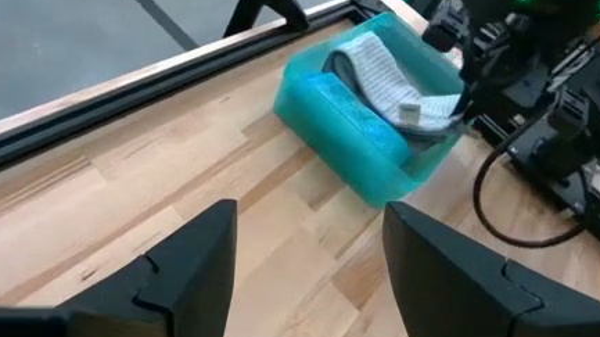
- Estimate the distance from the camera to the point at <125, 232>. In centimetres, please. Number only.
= 34.1
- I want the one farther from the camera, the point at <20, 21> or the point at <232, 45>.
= point at <20, 21>
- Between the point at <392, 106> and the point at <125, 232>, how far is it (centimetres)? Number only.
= 32.2
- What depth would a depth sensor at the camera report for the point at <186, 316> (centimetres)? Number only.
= 6.8
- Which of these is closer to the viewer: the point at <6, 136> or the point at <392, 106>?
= point at <6, 136>
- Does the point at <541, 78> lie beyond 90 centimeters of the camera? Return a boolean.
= false
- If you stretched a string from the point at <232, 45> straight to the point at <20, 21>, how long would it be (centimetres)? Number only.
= 135.0
